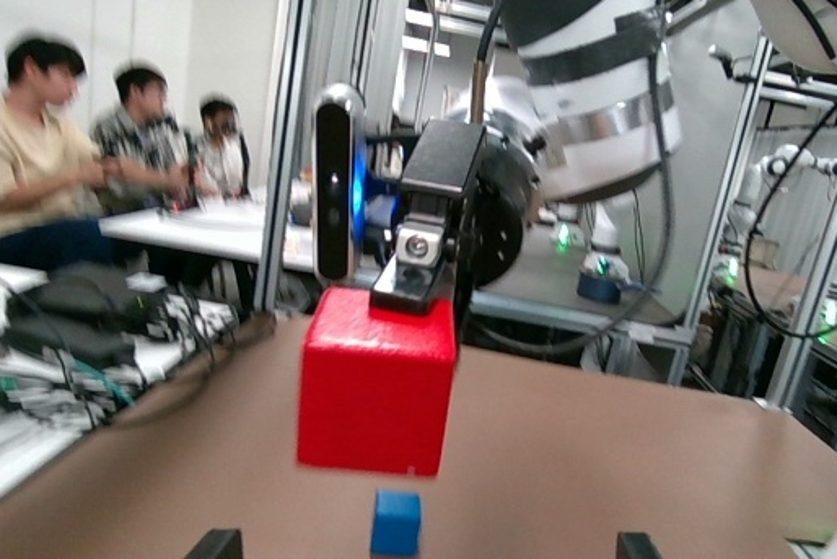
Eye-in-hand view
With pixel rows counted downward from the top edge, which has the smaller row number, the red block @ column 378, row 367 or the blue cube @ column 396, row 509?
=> the red block
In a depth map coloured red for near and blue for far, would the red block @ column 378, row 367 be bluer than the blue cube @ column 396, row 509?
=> no
